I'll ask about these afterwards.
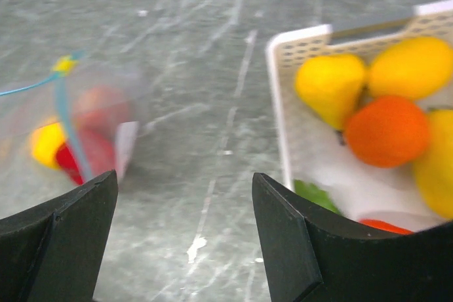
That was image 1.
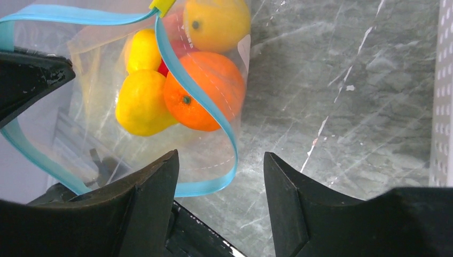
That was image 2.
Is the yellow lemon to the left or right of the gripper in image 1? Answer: right
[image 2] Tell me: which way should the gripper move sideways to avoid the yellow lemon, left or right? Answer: right
